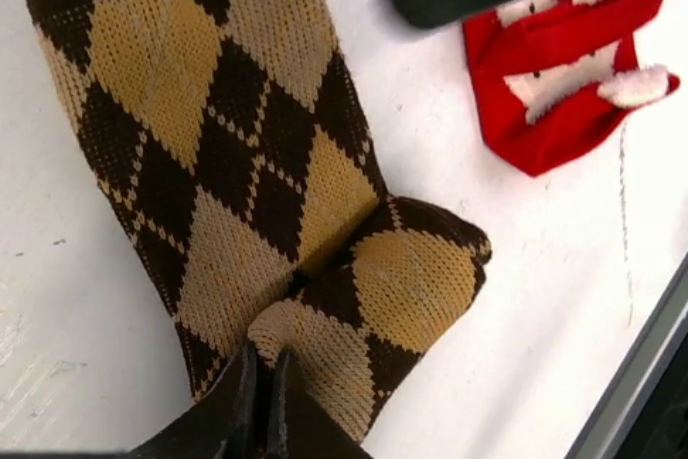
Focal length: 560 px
If a hook dragged the brown-tan argyle sock at pixel x=205, y=91 horizontally until it lined up with the picture's centre, would it move left or right?
Right

The fabric at pixel x=558, y=77 would linger in the frame longest under a pan in which direction, right or left?
Right

